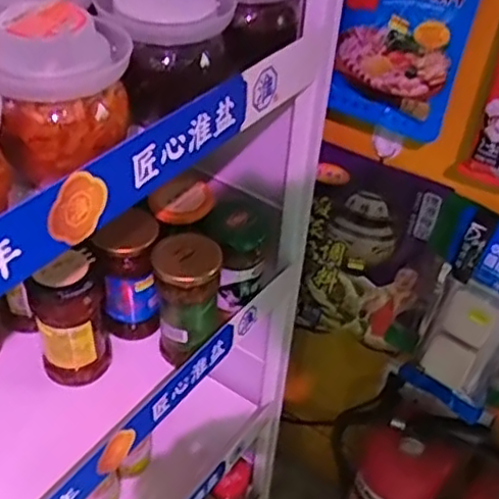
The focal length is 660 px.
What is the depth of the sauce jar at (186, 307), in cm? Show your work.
Edge pixels: (178, 232), (177, 366)
Real size: about 13.2 cm
Size in the image = sqrt((178 - 177)^2 + (366 - 232)^2) = 134 px
Depth = focal length * real size / size in the image = 660 * 13.2 / 134 = 65.0 cm
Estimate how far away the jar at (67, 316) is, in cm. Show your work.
Edge pixels: (57, 258), (85, 385)
Real size: about 12.3 cm
Size in the image = sqrt((85 - 57)^2 + (385 - 258)^2) = 130 px
Depth = focal length * real size / size in the image = 660 * 12.3 / 130 = 62.4 cm
